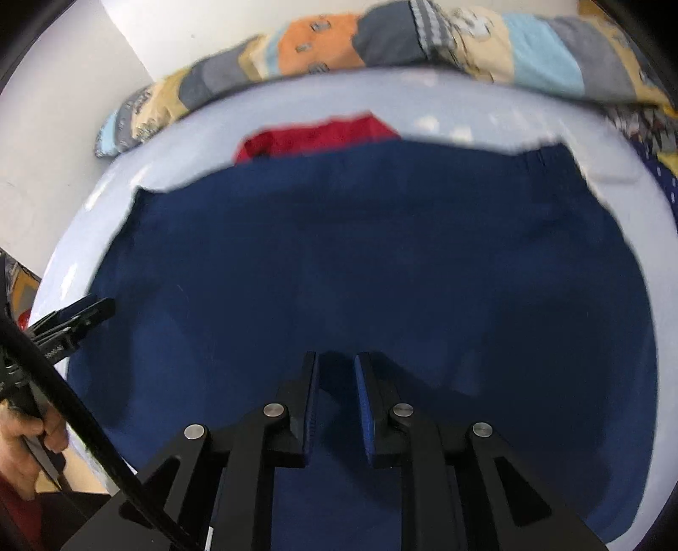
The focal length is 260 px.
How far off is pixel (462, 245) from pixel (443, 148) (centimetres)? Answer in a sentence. In the real scene, pixel (443, 148) and pixel (462, 245) are separated by 9.4 cm, point to point.
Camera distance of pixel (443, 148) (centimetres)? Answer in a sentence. The estimated depth of pixel (443, 148) from the camera is 17.6 cm.
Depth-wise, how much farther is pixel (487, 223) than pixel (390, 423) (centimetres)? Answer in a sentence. From the viewpoint, pixel (487, 223) is farther than pixel (390, 423) by approximately 7.1 cm.
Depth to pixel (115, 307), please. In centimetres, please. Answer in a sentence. The image puts pixel (115, 307) at a depth of 20.1 cm.
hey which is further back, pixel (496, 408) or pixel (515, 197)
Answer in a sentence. Measured from the camera, the farther of pixel (496, 408) and pixel (515, 197) is pixel (515, 197).
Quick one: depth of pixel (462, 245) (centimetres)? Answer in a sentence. The range from the camera to pixel (462, 245) is 14.4 cm.
